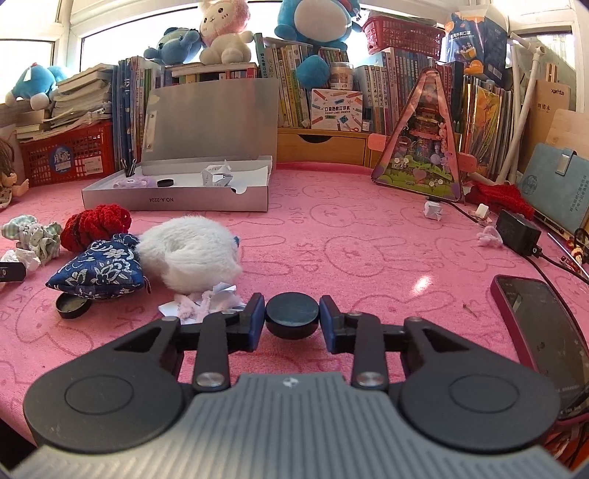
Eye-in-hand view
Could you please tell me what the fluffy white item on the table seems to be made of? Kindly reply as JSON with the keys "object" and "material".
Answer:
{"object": "fluffy white item", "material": "soft, fur-like fabric"}
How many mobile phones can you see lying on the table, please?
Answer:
There is one mobile phone on the table.
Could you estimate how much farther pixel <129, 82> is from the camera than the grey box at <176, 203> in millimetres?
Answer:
147
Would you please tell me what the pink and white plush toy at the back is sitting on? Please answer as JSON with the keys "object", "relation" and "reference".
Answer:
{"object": "pink and white plush toy", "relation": "on", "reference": "row of books"}
